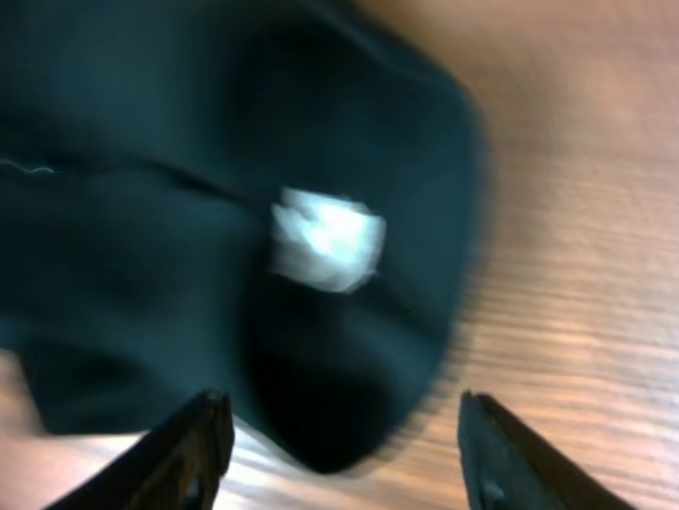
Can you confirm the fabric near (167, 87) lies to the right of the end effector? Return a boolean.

false

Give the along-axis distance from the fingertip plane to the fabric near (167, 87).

5.1 in

